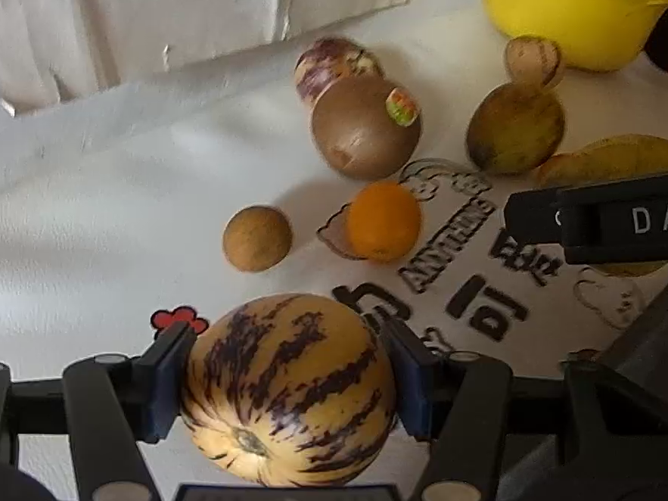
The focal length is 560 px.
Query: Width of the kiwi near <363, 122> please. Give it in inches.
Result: 2.1 inches
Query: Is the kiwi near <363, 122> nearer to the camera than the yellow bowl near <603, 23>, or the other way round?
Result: The kiwi
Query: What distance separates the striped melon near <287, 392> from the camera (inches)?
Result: 4.2 inches
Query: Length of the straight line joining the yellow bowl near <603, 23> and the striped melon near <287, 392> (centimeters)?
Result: 44.0 centimeters
